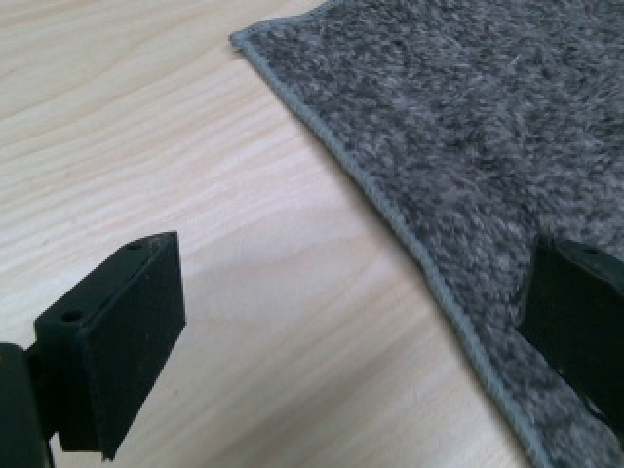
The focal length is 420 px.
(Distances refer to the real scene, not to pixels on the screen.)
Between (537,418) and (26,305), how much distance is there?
0.555 ft

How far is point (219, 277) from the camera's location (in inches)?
5.76

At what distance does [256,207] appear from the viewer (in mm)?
159

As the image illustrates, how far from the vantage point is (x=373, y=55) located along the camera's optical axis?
197mm

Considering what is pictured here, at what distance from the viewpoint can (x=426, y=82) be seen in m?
0.19

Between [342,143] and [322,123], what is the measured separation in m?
0.01

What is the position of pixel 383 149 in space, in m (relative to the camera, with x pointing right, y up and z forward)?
(0.029, 0.035, 0.175)

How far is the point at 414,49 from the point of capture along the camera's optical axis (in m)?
0.20

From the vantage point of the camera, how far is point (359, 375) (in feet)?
0.45

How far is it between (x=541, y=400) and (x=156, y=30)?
0.21 metres

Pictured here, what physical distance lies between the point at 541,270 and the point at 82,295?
85mm

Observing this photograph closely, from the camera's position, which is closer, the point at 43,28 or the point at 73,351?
the point at 73,351

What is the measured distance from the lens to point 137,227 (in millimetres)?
151

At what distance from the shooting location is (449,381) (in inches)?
5.46

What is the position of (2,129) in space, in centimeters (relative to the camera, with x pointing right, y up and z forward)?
(-11.9, 4.0, 16.3)

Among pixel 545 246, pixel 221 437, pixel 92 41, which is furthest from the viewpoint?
pixel 92 41

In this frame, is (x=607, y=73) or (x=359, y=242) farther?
(x=607, y=73)

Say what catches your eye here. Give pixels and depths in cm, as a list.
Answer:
- towel [535,117]: 19.0 cm
